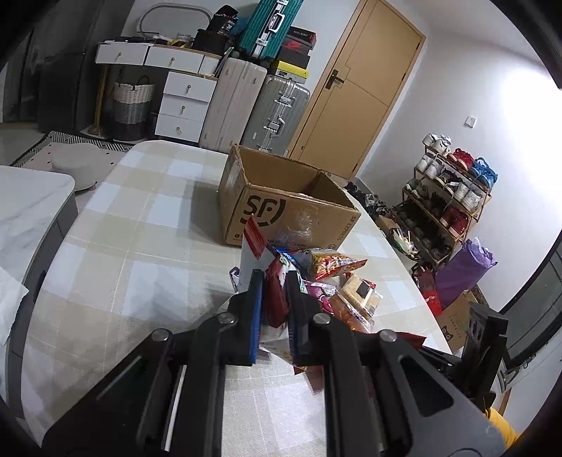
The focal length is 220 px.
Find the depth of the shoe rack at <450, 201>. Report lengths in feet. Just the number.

4.2

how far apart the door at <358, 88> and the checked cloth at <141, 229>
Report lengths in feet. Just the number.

7.9

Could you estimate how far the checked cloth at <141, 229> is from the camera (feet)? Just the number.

0.9

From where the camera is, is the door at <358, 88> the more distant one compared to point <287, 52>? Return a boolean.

true

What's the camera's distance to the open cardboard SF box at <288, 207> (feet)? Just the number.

1.0

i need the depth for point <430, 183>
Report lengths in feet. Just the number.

5.0

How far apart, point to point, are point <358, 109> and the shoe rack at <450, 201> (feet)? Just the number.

4.6

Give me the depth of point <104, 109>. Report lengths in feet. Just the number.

3.8

